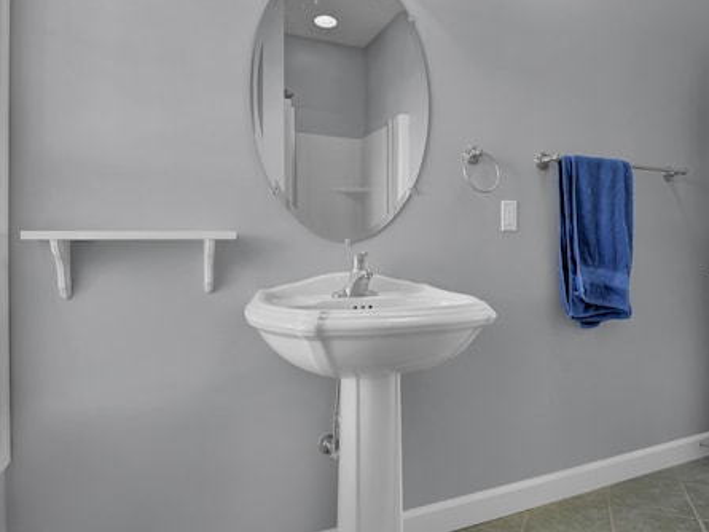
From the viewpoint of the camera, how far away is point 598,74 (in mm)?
1979

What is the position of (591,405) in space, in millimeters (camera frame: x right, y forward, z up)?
(988, 2018, -577)

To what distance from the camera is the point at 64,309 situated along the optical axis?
1352 millimetres

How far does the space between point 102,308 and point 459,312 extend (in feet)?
3.15

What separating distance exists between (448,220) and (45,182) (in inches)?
47.9

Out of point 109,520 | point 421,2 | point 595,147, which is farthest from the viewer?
point 595,147

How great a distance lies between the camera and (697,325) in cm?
226

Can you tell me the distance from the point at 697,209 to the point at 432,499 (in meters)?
1.80

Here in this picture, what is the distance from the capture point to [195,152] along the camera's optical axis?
1.44 metres

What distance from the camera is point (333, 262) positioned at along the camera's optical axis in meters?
1.60

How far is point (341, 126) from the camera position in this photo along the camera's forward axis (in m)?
1.61

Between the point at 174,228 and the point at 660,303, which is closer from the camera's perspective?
the point at 174,228

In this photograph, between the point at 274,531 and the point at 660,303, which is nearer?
the point at 274,531

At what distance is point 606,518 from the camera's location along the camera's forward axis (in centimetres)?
180

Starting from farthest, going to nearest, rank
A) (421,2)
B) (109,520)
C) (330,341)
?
1. (421,2)
2. (109,520)
3. (330,341)

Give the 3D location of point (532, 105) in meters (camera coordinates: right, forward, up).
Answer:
(0.70, 1.86, 0.62)

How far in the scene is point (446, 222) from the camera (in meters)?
1.74

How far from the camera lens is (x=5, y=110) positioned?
127 cm

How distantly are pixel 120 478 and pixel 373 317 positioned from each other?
904 millimetres

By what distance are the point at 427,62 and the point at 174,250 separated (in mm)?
1047

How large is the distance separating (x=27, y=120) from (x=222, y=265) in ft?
2.01

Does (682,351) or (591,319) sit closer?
(591,319)

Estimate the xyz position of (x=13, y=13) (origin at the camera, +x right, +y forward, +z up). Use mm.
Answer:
(-866, 1281, 646)
